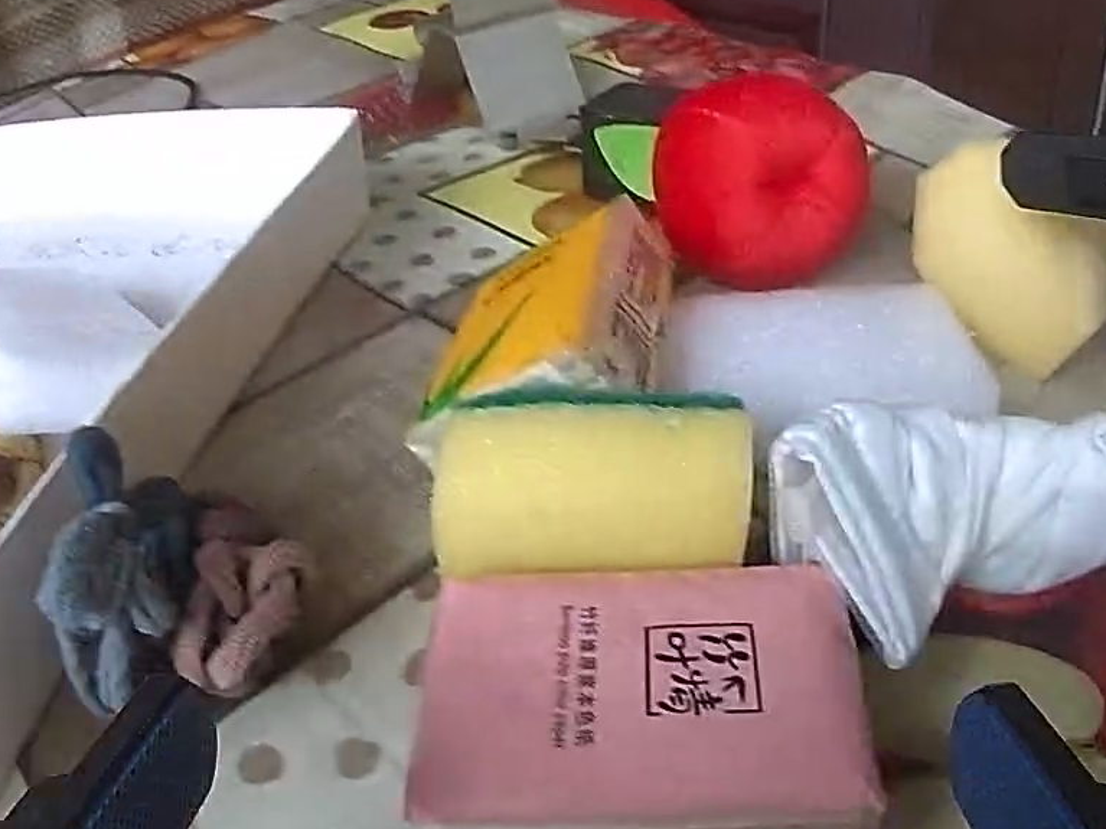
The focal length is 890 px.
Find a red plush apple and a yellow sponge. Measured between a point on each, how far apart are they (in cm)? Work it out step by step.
Red plush apple: at (764, 179), depth ~ 24.5 cm
Yellow sponge: at (540, 485), depth ~ 15.6 cm
Offset in the image plane ~ 10.4 cm
Depth offset = 24.5 - 15.6 = 8.9 cm
Distance = sqrt(offset in the image plane**2 + depth offset**2) = sqrt(10.4**2 + 8.9**2) = 13.7 cm
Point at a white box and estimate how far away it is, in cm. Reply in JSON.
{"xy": [228, 270], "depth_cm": 21.1}
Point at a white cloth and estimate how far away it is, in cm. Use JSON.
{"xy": [909, 503], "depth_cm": 14.9}
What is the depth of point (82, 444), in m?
0.142
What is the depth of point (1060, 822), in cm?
7.6
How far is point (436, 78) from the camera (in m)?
0.405
